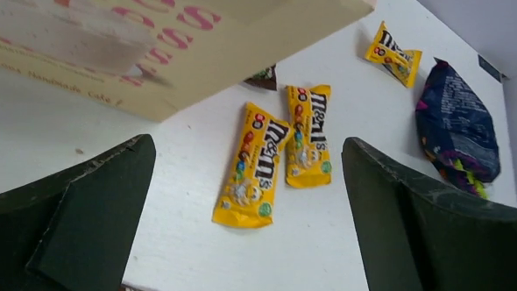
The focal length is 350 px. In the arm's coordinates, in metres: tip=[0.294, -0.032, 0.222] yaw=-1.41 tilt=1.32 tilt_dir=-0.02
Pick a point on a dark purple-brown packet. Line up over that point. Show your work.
Dark purple-brown packet: pixel (266, 79)
Spot straight below the gripper: (123, 192)
Error right in the image ≈ 0.143 m
Error up in the image ≈ 0.142 m
Image right, in the arm's axes = (cos(yaw), sin(yaw)) = (cos(-1.41), sin(-1.41)) = (0.160, -0.987)
Image up, in the arm's axes = (-sin(yaw), cos(yaw)) = (0.987, 0.160)
Move = error right * image right + error up * image up = 0.143 * (0.160, -0.987) + 0.142 * (0.987, 0.160) = (0.163, -0.118) m
Goal = tip + move = (0.294, -0.032) + (0.163, -0.118) = (0.457, -0.150) m
Distance to move = sqrt(0.163^2 + (-0.118)^2) = 0.201 m
Lined up to begin with (within 0.02 m)? 0.201 >= 0.02, so no
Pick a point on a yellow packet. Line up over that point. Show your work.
Yellow packet: pixel (244, 206)
Spot straight below the gripper: (123, 192)
Error right in the image ≈ 0.117 m
Error up in the image ≈ -0.007 m
Image right, in the arm's axes = (cos(yaw), sin(yaw)) = (cos(-1.41), sin(-1.41)) = (0.160, -0.987)
Image up, in the arm's axes = (-sin(yaw), cos(yaw)) = (0.987, 0.160)
Move = error right * image right + error up * image up = 0.117 * (0.160, -0.987) + (-0.007) * (0.987, 0.160) = (0.012, -0.117) m
Goal = tip + move = (0.294, -0.032) + (0.012, -0.117) = (0.306, -0.149) m
Distance to move = sqrt(0.012^2 + (-0.117)^2) = 0.118 m
Lined up to begin with (within 0.02 m)? 0.118 >= 0.02, so no
